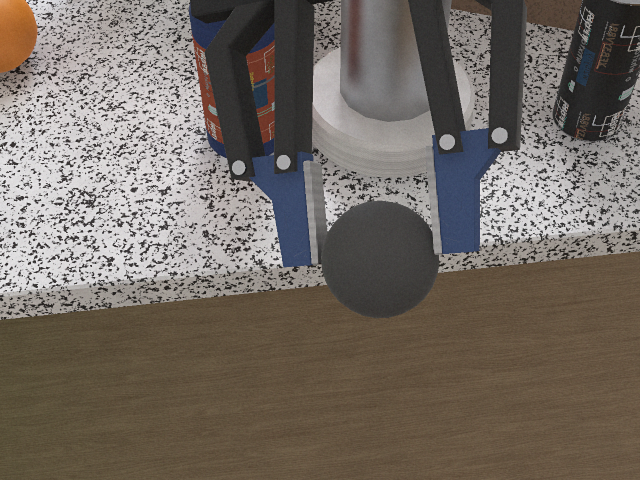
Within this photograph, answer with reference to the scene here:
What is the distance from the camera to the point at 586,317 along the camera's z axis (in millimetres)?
1660

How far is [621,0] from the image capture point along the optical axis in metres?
0.577

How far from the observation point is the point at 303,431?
151.4 centimetres

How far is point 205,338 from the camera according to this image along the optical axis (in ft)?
5.368

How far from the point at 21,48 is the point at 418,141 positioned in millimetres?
334

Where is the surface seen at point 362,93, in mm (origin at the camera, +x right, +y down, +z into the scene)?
(31, -106, 633)

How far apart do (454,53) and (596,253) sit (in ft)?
0.719

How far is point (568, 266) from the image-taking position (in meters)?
1.737

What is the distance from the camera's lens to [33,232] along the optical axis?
625mm

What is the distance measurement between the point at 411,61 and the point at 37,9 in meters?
0.381

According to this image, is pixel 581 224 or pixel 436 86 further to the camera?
pixel 581 224

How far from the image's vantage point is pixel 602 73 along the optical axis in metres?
0.623

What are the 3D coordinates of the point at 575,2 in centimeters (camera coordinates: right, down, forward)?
(21.8, -20.3, 74.6)

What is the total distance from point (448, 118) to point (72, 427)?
140.1 cm

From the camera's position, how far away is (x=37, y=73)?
28.97 inches

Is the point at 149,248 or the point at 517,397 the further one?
the point at 517,397

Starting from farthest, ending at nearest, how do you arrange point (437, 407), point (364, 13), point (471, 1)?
point (437, 407) → point (471, 1) → point (364, 13)
